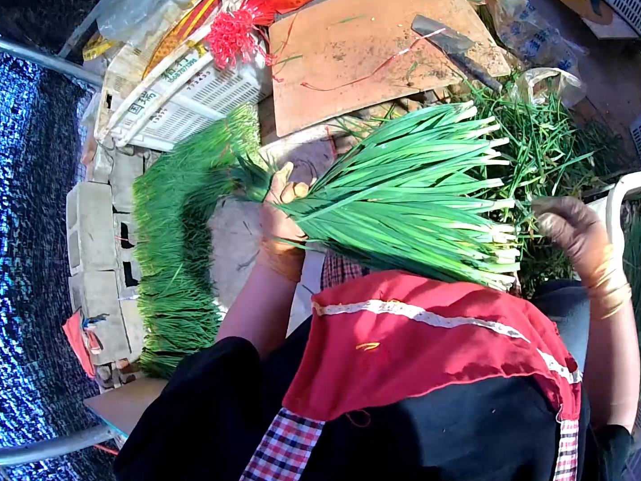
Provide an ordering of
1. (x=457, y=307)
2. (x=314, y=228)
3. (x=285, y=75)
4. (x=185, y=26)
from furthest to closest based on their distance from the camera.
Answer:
(x=185, y=26)
(x=285, y=75)
(x=314, y=228)
(x=457, y=307)

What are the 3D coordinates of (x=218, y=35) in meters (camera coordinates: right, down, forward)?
(-0.250, -0.484, 0.489)

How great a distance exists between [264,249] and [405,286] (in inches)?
8.72

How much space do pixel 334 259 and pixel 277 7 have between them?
2.624 ft

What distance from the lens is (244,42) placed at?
20.79 inches

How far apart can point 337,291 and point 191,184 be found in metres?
0.925

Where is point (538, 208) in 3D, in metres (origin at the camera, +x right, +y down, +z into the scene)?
(0.260, -0.036, 0.253)

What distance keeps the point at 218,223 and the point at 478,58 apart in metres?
0.965

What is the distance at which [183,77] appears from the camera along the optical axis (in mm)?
639

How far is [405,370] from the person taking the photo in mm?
140

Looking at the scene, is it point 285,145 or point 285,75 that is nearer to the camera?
point 285,75

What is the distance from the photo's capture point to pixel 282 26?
616 millimetres

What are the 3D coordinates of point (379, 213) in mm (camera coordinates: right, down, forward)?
(67, -30, 310)

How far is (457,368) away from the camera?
0.123 m

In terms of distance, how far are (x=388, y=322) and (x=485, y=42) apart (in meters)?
0.609

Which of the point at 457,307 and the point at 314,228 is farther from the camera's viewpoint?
the point at 314,228

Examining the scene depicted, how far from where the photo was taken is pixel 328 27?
1.814 feet

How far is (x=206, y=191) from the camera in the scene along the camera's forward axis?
943 mm

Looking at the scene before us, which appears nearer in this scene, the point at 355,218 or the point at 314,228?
the point at 355,218

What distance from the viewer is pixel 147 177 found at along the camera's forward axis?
1086mm

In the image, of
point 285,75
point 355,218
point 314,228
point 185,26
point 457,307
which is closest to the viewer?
point 457,307

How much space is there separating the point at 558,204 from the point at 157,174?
1.329m

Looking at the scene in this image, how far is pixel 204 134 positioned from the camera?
0.925 meters
